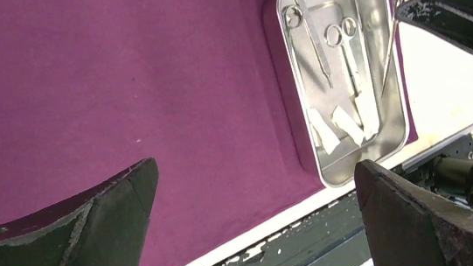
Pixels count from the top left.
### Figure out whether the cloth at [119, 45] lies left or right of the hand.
Left, judging by the image.

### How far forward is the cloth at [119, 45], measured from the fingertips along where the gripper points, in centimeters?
Roughly 17.2 centimeters ahead of the tips.

